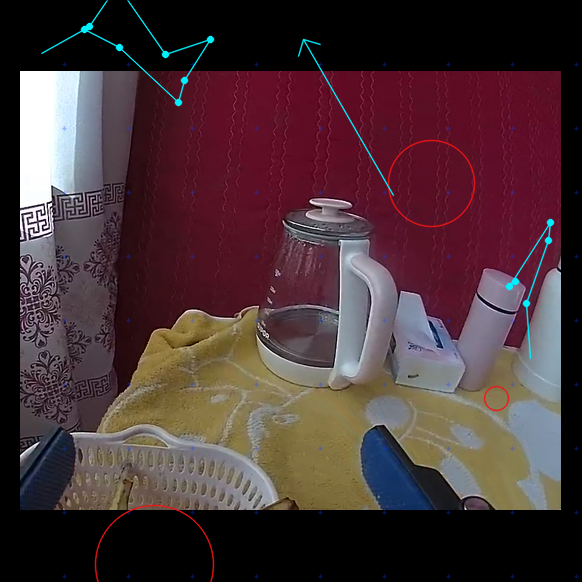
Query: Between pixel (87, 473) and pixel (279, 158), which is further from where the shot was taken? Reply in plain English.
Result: Of pixel (279, 158) and pixel (87, 473), the one sitting further away is pixel (279, 158).
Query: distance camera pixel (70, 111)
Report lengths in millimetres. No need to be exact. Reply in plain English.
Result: Along the camera's viewing axis, pixel (70, 111) is 516 millimeters out.
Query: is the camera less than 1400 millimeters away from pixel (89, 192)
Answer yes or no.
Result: yes
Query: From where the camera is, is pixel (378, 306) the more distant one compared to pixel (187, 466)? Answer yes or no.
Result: yes
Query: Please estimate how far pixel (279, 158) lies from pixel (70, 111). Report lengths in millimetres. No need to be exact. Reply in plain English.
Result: Measured point to point, pixel (279, 158) and pixel (70, 111) are 468 millimeters apart.
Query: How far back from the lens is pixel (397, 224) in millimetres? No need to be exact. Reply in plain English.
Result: Along the camera's viewing axis, pixel (397, 224) is 850 millimeters out.
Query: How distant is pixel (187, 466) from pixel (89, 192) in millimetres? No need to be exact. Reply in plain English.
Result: Measured point to point, pixel (89, 192) and pixel (187, 466) are 578 millimeters apart.
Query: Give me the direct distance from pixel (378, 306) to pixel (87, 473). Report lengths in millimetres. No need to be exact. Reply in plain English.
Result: Between pixel (378, 306) and pixel (87, 473), the distance is 282 millimeters.
